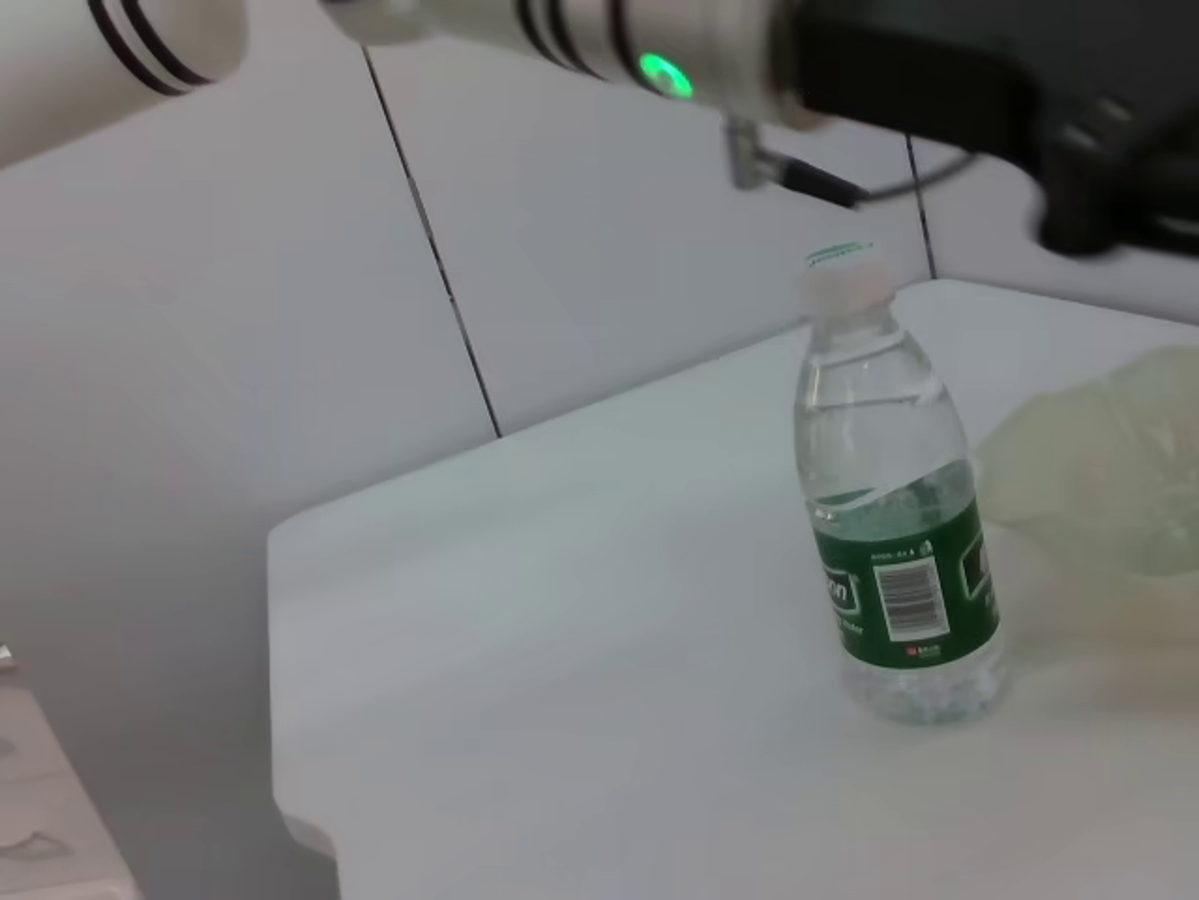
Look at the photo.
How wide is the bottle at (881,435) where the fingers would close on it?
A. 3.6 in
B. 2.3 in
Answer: B.
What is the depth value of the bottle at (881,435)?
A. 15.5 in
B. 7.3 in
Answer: A.
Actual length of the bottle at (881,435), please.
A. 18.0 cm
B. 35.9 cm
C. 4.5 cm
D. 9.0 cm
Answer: A.
